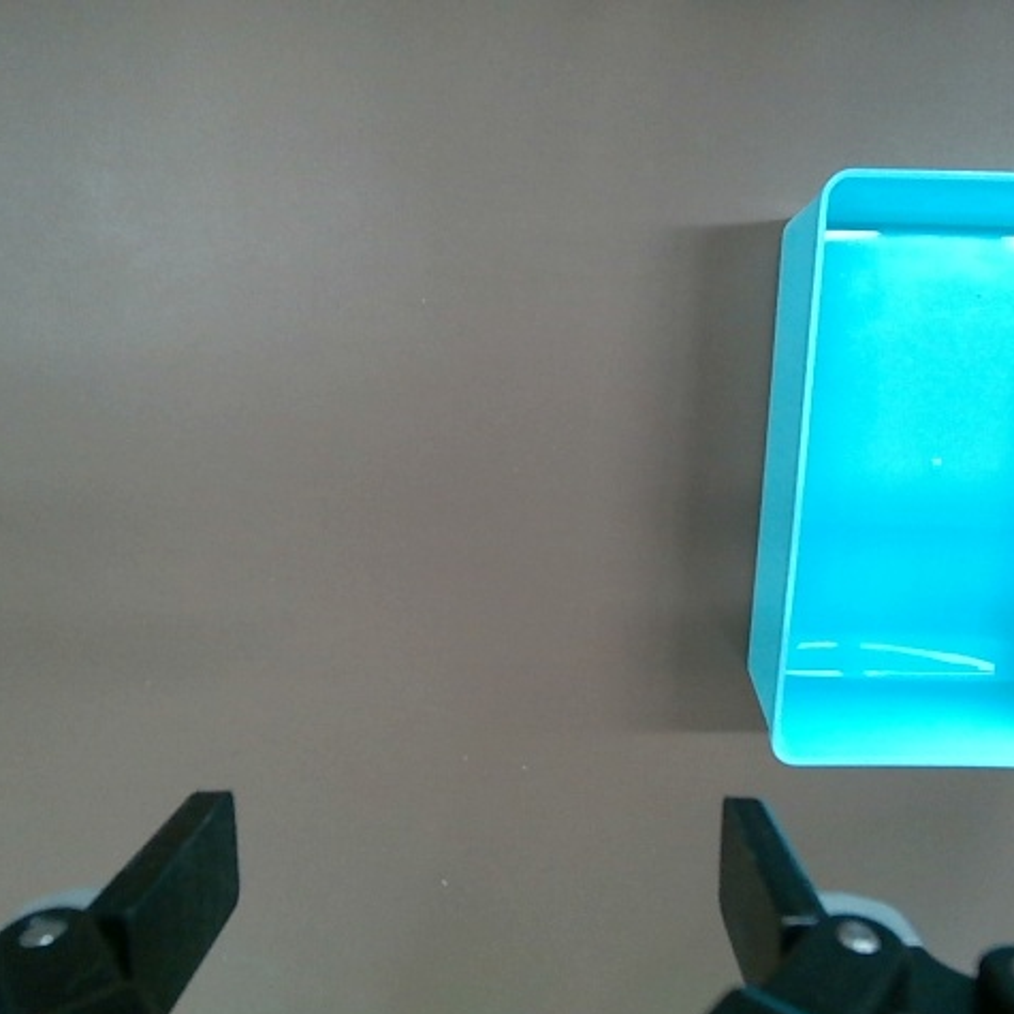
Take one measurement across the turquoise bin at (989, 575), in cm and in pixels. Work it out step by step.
Real span ≈ 32.0 cm
Opposite edges: (981, 765), (991, 174)
Span in the image = √((991 − 981)² + (765 − 174)²) = 591 px
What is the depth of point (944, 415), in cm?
52.7
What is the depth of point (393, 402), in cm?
52.9
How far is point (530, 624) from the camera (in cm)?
56.1
